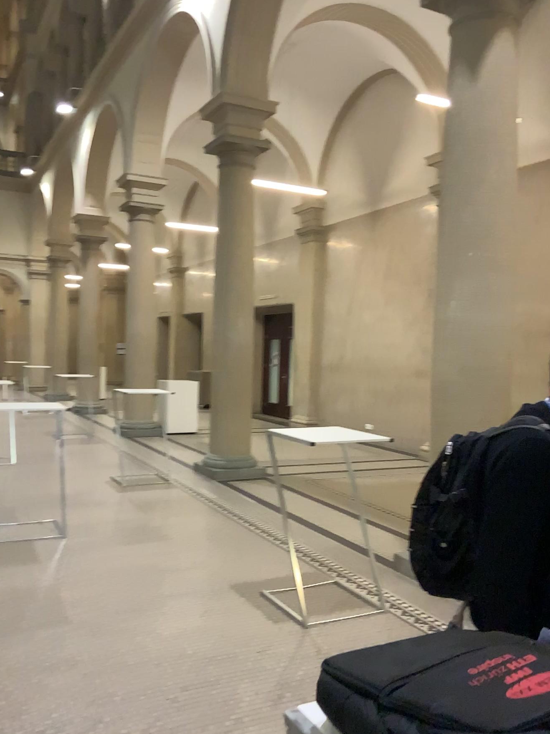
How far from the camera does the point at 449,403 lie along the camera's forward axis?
4634 mm

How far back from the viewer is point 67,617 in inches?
153

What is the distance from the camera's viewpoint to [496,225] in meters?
4.58

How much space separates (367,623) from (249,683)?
0.98 metres

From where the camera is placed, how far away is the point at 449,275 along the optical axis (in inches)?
181

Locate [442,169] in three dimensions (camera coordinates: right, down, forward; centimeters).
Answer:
(117, -137, 465)

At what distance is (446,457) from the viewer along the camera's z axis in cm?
179

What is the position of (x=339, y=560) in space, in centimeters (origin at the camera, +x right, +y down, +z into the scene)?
(46, 137, 474)

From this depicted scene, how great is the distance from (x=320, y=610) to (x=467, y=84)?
11.9 feet

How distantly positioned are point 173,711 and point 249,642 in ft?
2.54

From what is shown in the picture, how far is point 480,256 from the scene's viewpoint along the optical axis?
4.57 metres

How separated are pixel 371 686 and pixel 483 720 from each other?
0.62 feet

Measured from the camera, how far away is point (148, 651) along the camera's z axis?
3498mm

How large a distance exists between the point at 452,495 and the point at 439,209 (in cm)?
332

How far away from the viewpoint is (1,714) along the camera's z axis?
113 inches

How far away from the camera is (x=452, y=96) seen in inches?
183

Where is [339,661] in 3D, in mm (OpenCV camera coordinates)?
(90, 410, 931)

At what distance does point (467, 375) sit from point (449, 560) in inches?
119
